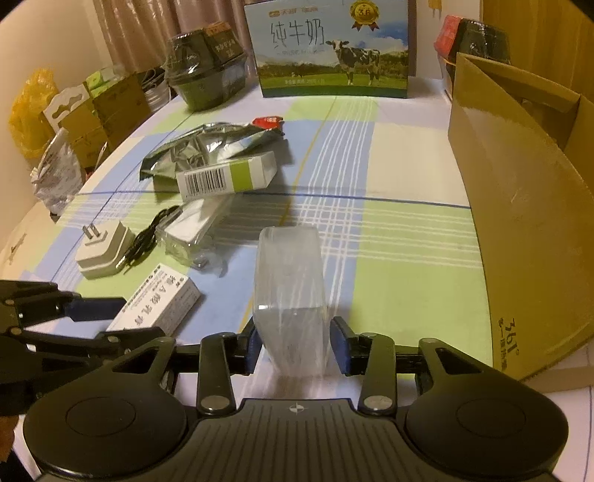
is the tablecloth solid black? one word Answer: No
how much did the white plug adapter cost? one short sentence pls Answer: The photo doesn't show its price, so I can't tell.
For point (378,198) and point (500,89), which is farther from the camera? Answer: point (378,198)
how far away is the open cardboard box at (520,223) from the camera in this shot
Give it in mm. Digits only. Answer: 128
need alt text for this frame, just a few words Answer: Gripper holding a translucent container over a cluttered table
